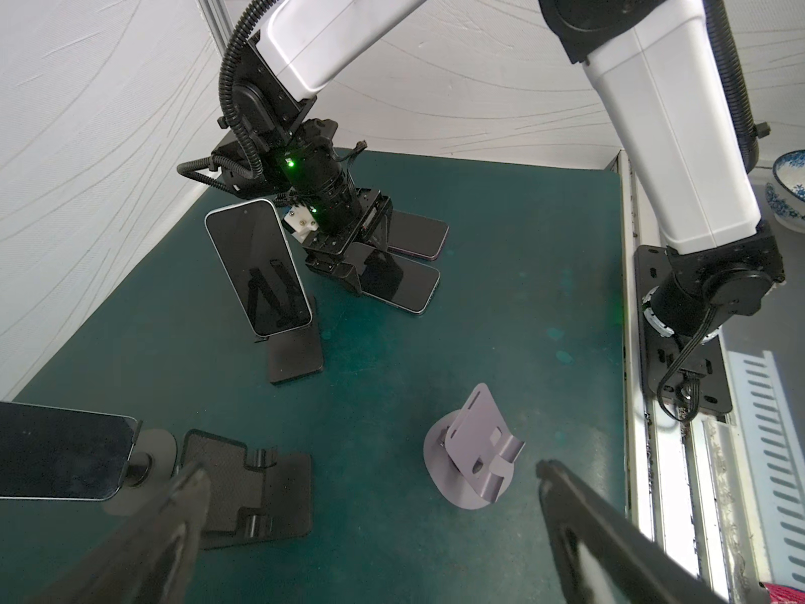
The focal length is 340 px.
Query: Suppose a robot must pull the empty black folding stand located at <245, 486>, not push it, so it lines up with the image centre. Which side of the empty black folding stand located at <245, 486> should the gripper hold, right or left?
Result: right
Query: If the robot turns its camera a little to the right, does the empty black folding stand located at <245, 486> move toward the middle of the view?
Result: no
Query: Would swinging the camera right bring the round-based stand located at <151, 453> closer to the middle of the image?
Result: no
